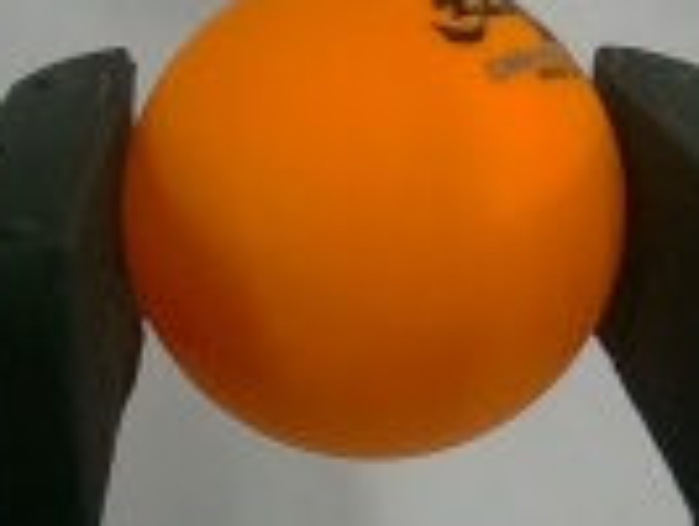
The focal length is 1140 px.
(1) Let me know the depth of pixel column 170, row 491. Answer in cm. No need to be exact. Spell it out.
Solution: twenty-three centimetres
(2) Can you tell how far the glossy orange ball at column 375, row 213 is from the camera (cm)? No need to be exact. Spell it out.
Solution: nine centimetres
(3) Could you check if pixel column 685, row 465 is closer to the camera than 4.6 centimetres? Write 1 for yes and 0 for no.
Solution: 0
